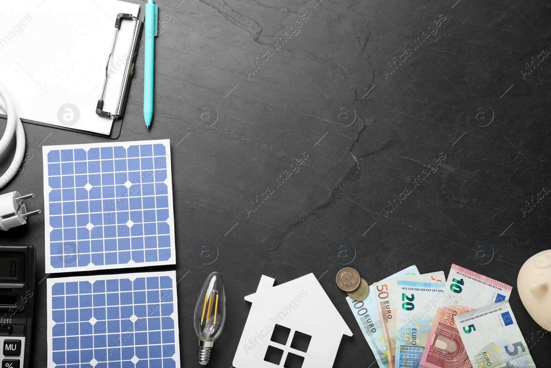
> i need the depth for the metal clipboard clip at pixel [128, 69]
Around 22.1 inches.
> Camera distance of the house roof?
Around 21.6 inches.
> how far away is the led filament light bulb from the camera in this shot
Around 20.8 inches.
